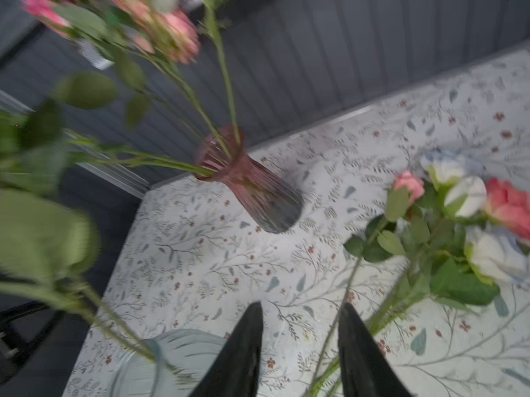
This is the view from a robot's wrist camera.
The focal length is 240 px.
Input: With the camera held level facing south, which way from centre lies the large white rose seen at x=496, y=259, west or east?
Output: West.
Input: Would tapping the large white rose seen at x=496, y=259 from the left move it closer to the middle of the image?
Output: No.
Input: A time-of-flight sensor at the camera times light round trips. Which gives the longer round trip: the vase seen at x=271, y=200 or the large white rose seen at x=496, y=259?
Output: The vase.
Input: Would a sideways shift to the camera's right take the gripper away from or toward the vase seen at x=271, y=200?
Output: Away from.
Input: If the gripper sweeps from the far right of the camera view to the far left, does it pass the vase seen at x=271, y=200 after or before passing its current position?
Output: After.
